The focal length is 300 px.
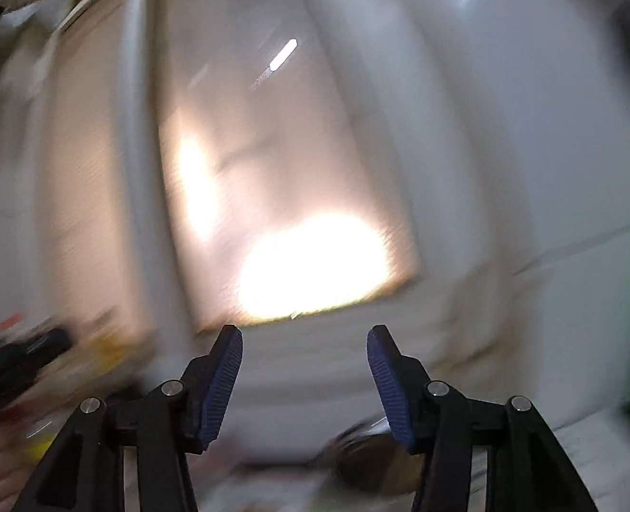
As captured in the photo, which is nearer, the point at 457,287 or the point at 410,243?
the point at 457,287

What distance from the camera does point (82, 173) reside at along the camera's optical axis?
15.65 inches

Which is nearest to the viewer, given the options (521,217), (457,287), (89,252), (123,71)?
(521,217)

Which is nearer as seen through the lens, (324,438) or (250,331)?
(324,438)

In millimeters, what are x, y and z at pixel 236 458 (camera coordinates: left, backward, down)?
(103, -316, 273)

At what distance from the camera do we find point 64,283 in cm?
43.1

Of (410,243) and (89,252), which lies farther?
(89,252)

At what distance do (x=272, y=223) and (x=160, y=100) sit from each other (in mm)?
314

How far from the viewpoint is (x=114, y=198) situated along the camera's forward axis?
1.268ft

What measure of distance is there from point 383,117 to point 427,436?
35.5 cm

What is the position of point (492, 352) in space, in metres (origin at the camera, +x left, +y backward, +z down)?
(-0.189, -0.258, 0.102)

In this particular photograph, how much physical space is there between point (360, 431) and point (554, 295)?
0.600 ft

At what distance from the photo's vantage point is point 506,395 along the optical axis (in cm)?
21.4

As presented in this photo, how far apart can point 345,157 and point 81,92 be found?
56.2 centimetres

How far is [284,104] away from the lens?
1.260 feet

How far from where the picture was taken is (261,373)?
33.3 cm

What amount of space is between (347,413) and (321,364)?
0.07 metres

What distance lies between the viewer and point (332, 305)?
39.2 cm

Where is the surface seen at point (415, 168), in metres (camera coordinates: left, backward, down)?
(-0.121, -0.327, -0.105)

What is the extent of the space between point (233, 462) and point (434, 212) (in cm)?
39.3

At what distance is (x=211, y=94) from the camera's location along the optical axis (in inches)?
15.82

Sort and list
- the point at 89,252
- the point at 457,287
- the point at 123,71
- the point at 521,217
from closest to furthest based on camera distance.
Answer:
the point at 521,217 < the point at 457,287 < the point at 123,71 < the point at 89,252

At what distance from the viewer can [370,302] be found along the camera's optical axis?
1.208ft
